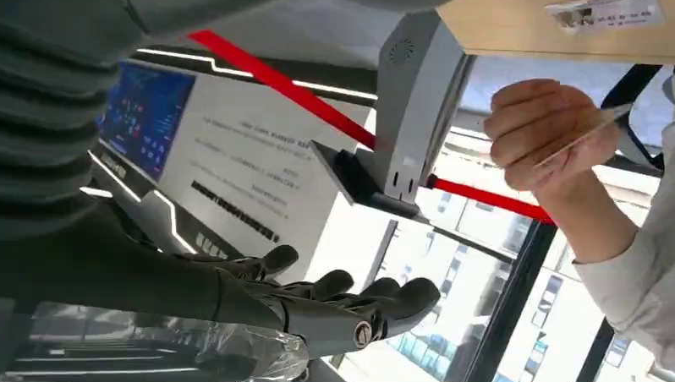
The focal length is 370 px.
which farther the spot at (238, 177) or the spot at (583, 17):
the spot at (238, 177)
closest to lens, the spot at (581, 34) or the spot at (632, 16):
the spot at (632, 16)
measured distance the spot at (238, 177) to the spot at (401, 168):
299 centimetres
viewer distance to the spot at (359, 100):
331 centimetres
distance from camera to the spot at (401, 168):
122 centimetres
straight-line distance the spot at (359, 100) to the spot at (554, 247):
206 centimetres
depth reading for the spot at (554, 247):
298 centimetres
